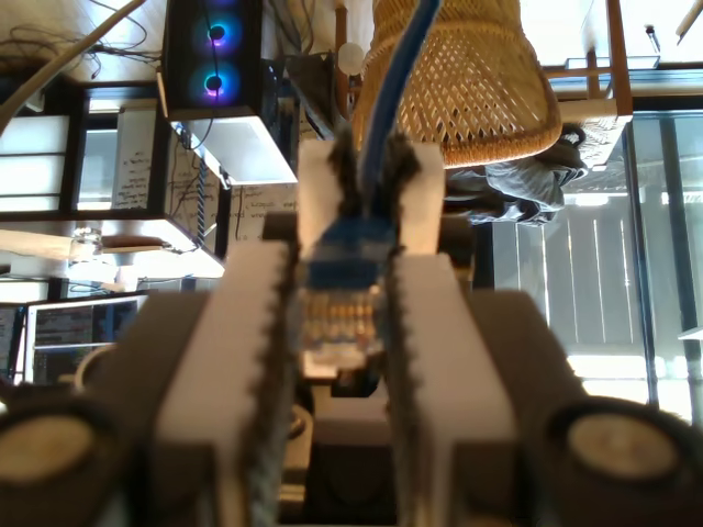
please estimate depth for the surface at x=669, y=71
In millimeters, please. about 2331mm
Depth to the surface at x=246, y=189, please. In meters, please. about 2.455m
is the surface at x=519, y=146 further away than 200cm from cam nope
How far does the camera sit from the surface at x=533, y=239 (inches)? about 106.9in
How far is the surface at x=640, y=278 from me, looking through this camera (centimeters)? about 253.4cm
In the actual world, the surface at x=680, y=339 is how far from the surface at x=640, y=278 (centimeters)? about 26.0cm
